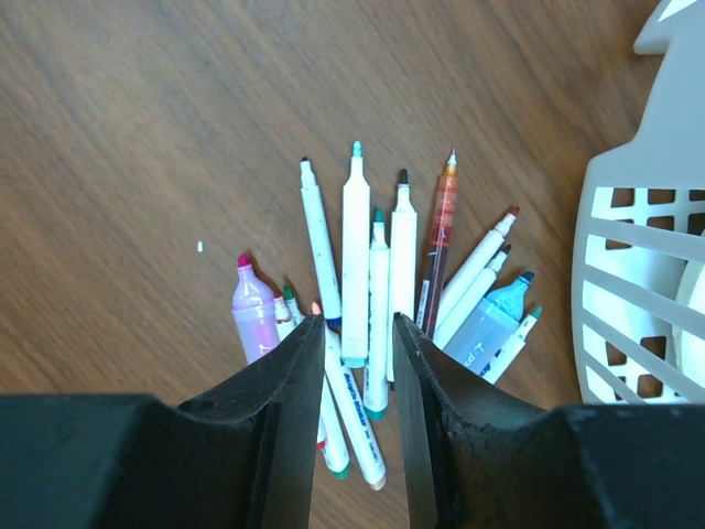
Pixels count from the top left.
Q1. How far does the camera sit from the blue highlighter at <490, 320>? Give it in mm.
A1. Close to 220 mm.

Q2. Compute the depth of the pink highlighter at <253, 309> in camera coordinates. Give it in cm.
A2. The pink highlighter at <253, 309> sits about 21.2 cm away.

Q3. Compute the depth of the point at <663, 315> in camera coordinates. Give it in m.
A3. It's roughly 0.146 m from the lens.

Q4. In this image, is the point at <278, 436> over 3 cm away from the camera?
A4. Yes.

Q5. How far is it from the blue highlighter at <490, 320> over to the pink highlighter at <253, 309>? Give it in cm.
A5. approx 11.9 cm

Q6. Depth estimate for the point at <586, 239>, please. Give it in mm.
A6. The depth is 198 mm.

